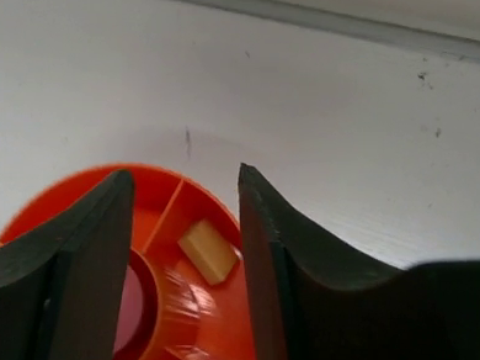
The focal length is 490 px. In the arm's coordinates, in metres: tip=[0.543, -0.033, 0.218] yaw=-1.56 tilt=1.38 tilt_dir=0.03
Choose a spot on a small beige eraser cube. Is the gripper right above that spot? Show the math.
Small beige eraser cube: pixel (209, 253)
Going straight down, the gripper lands at: (225, 260)
Gap right in the picture ≈ -0.008 m
Gap up in the picture ≈ 0.005 m
Picture right, in the arm's axes = (cos(yaw), sin(yaw)) = (cos(-1.56), sin(-1.56)) = (0.011, -1.000)
Picture up, in the arm's axes = (-sin(yaw), cos(yaw)) = (1.000, 0.011)
Move = gap right * picture right + gap up * picture up = -0.008 * (0.011, -1.000) + 0.005 * (1.000, 0.011) = (0.005, 0.008) m
Goal = tip + move = (0.543, -0.033) + (0.005, 0.008) = (0.548, -0.025) m
Distance to move = sqrt(0.005^2 + 0.008^2) = 0.009 m
Lined up (within 0.02 m)? 0.009 < 0.02, so yes
